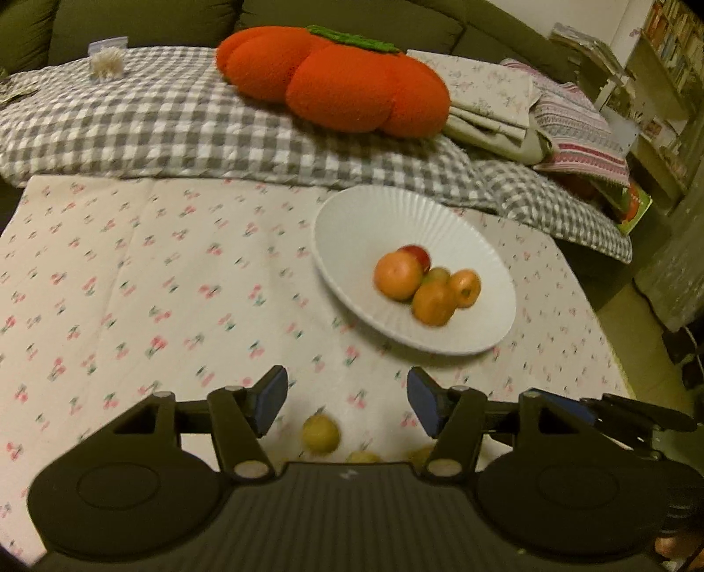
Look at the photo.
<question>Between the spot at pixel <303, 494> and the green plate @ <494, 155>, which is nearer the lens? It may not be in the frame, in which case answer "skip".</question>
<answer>skip</answer>
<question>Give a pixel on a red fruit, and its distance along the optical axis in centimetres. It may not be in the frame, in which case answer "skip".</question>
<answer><417, 255>, 30.4 cm</answer>
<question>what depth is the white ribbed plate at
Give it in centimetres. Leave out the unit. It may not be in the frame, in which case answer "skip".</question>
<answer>32.9</answer>
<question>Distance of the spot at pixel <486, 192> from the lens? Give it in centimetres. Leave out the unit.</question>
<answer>45.4</answer>
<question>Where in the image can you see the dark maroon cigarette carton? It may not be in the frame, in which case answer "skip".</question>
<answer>skip</answer>
